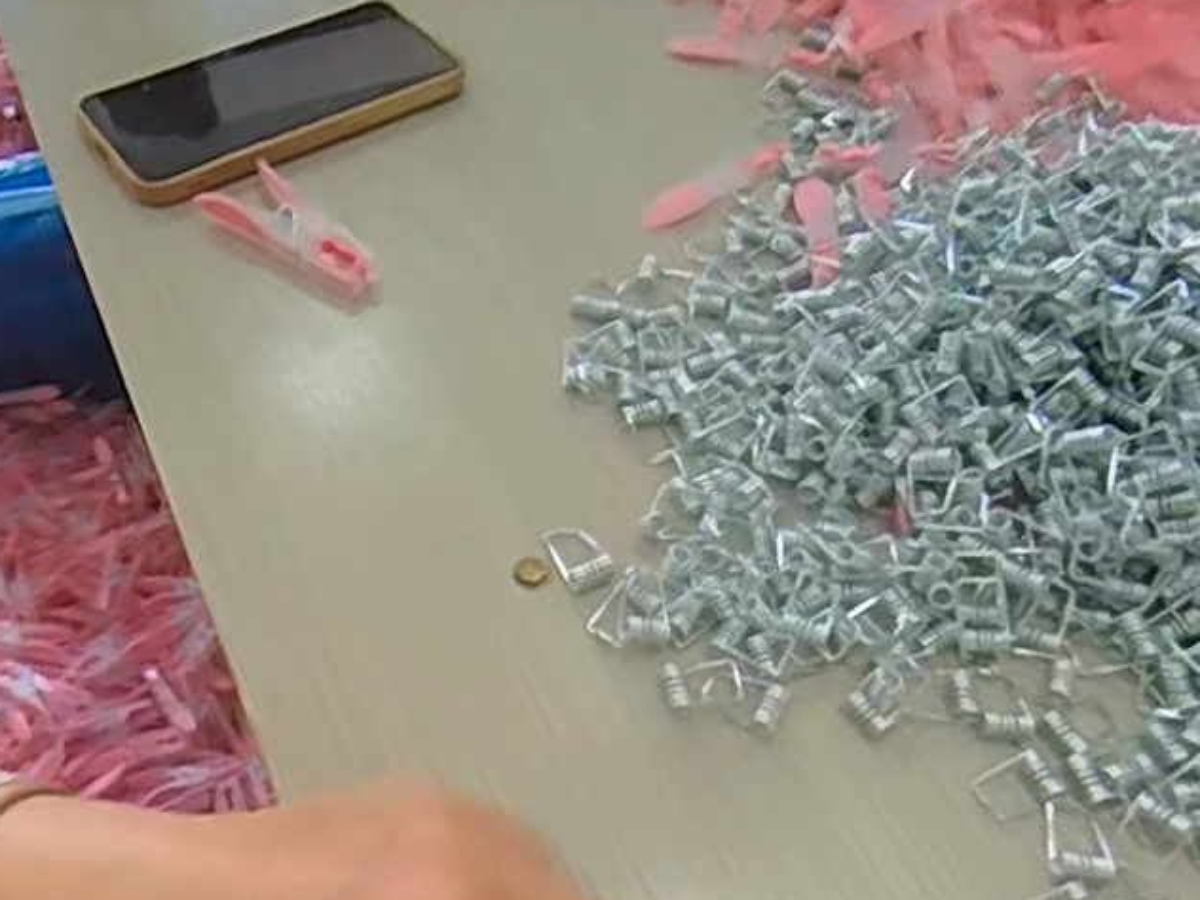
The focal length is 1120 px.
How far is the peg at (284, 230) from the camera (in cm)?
43.6
